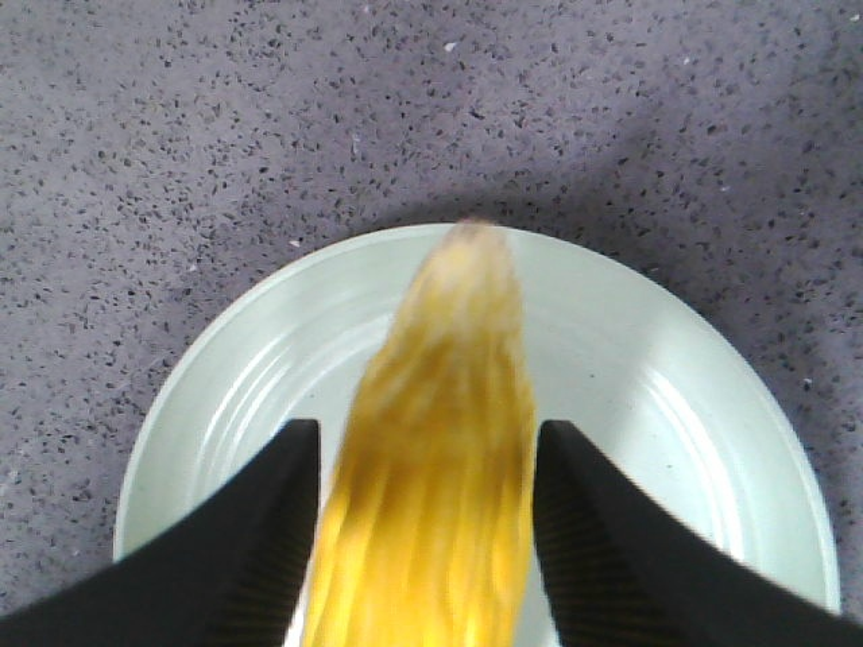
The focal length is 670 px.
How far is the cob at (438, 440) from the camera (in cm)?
12.5
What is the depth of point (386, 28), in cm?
21.0
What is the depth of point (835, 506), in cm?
18.6
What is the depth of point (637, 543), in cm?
8.5
